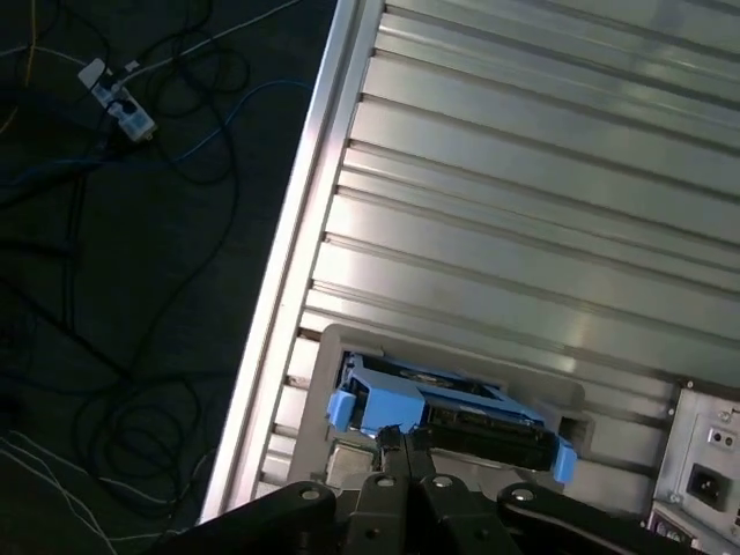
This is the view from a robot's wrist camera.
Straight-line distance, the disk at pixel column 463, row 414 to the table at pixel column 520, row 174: 23 cm.
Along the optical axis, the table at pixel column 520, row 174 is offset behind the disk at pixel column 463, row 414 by 16 cm.
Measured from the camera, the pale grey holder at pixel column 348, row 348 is 32 cm away.
